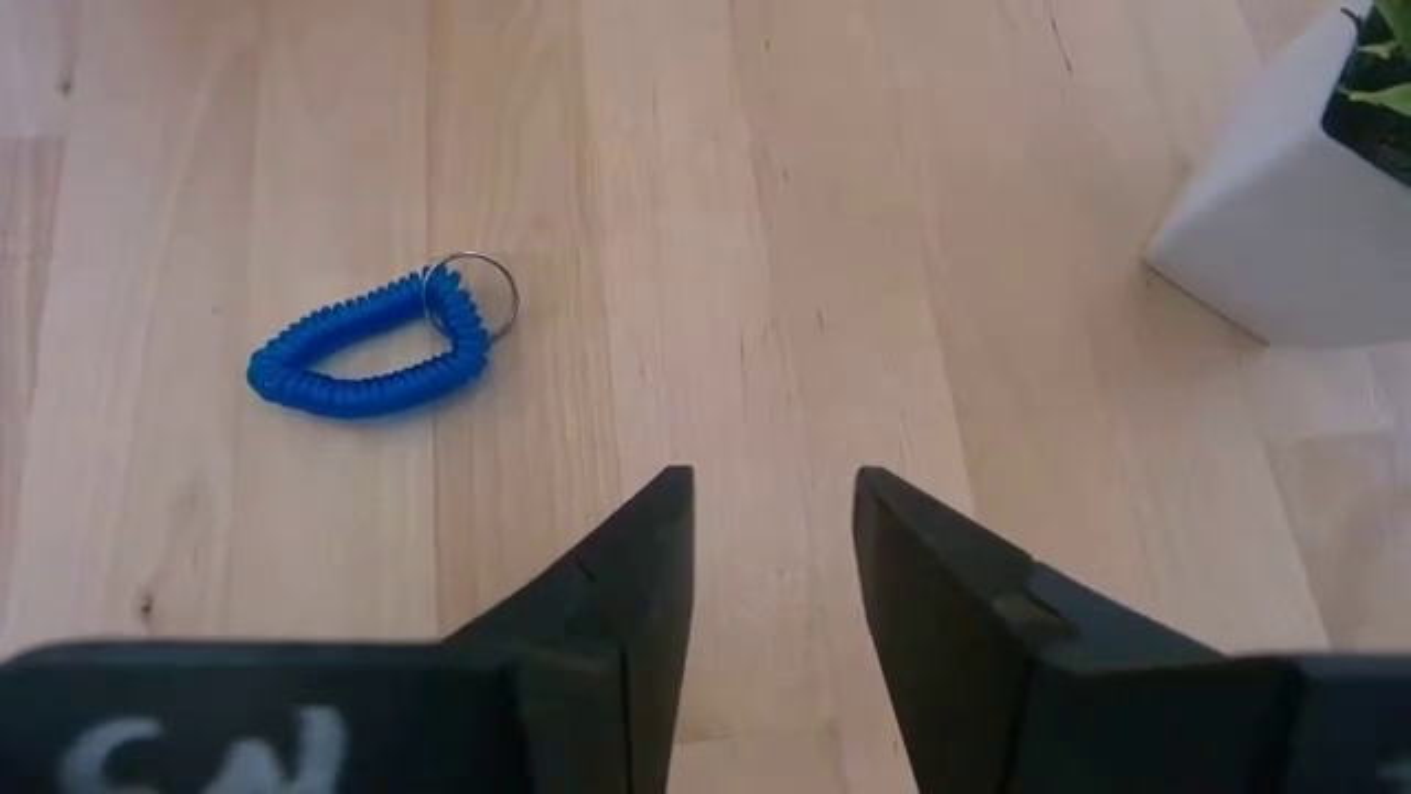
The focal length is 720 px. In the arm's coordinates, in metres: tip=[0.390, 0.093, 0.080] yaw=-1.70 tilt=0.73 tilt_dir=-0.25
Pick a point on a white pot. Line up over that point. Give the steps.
White pot: pixel (1304, 221)
Where the gripper would land: (715, 579)
Gap right in the picture ≈ 0.137 m
Gap up in the picture ≈ 0.078 m
Picture right, in the arm's axes = (cos(yaw), sin(yaw)) = (cos(-1.70), sin(-1.70)) = (-0.129, -0.992)
Picture up, in the arm's axes = (-sin(yaw), cos(yaw)) = (0.992, -0.129)
Move = gap right × picture right + gap up × picture up = 0.137 × (-0.129, -0.992) + 0.078 × (0.992, -0.129) = (0.060, -0.146) m
New position = tip + move = (0.390, 0.093) + (0.060, -0.146) = (0.450, -0.053) m
Distance to move = √(0.060² + (-0.146)²) = 0.158 m
Lined up before moving (within 0.02 m)? 0.158 ≥ 0.02, so no
